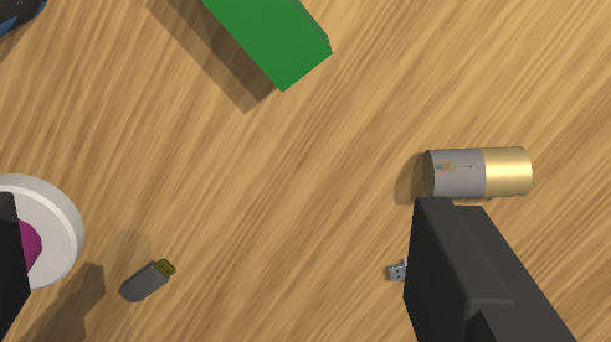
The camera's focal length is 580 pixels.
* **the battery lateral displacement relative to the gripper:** 14.3 centimetres to the right.
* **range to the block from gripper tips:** 21.9 centimetres.
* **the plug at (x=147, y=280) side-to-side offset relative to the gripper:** 8.0 centimetres to the left.
